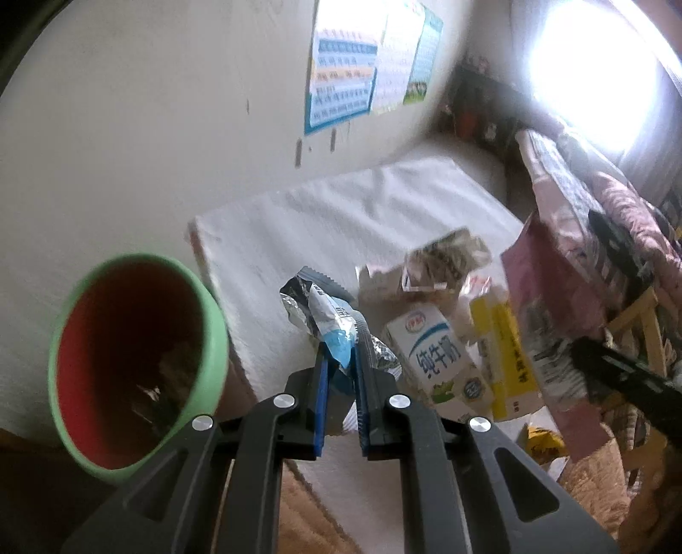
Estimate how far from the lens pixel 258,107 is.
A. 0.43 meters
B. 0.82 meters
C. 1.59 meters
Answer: A
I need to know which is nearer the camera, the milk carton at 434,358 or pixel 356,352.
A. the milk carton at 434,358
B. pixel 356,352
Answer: B
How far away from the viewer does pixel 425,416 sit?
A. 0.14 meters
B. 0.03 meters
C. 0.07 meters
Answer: C
